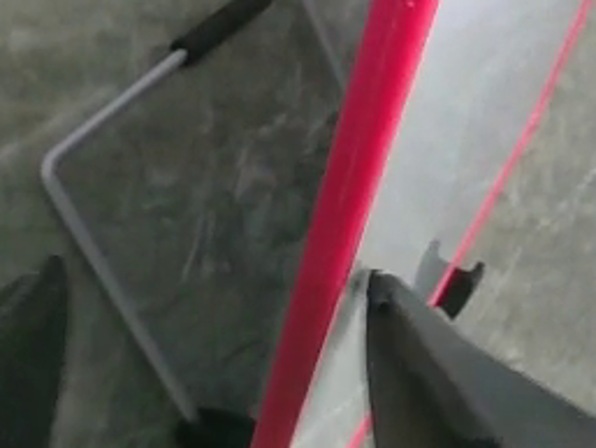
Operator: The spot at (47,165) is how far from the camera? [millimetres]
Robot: 270
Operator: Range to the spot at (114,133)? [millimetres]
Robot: 294
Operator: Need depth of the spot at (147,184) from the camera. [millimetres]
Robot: 304
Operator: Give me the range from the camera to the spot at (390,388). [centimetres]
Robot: 12.7
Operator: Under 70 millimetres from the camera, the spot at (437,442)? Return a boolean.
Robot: false
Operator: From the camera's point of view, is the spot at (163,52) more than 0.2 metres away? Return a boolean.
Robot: true
